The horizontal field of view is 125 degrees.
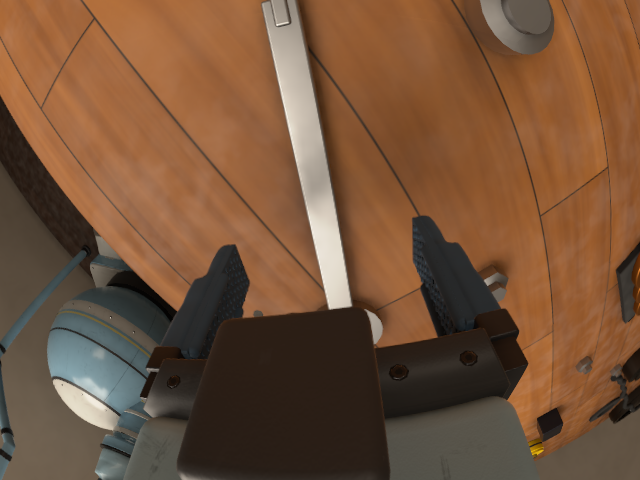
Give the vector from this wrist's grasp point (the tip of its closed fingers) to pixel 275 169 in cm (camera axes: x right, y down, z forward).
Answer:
(-3.4, -5.5, 3.7)

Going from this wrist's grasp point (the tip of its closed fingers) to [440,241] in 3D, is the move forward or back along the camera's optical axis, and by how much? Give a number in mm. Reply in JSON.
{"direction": "back", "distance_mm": 37}

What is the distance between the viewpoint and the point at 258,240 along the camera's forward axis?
0.736 feet

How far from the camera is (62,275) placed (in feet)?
2.545

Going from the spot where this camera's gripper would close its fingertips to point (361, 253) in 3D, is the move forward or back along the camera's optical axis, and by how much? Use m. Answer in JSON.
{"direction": "forward", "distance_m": 0.071}

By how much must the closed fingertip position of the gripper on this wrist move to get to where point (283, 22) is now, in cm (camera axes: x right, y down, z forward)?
(-2.4, -13.2, -2.3)

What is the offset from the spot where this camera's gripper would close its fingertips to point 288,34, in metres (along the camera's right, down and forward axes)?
(-0.021, -0.126, -0.018)

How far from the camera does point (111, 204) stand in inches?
8.20

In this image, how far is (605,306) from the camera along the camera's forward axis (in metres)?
0.273

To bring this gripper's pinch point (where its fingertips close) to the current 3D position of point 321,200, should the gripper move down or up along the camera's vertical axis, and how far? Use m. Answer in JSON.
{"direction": "up", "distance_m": 0.033}

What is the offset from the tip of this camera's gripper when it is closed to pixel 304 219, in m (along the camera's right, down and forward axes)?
(-0.014, -0.022, 0.056)

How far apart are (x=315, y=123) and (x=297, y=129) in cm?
1.2

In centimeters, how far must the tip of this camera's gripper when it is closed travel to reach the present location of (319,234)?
5.2

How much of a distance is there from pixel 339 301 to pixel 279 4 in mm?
222

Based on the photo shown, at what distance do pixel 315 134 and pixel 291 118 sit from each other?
0.059 ft

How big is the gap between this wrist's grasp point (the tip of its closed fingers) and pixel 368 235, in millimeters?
72

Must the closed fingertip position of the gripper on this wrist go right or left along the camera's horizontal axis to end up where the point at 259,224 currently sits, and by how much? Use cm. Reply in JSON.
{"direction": "left", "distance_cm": 4.9}

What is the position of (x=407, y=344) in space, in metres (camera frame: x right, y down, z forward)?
(0.022, 0.027, 0.069)

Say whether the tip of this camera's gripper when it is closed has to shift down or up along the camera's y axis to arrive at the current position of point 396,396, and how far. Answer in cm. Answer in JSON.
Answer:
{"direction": "down", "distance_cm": 2.8}

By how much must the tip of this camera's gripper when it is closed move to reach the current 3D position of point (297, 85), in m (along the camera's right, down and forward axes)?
(-0.016, -0.099, -0.001)
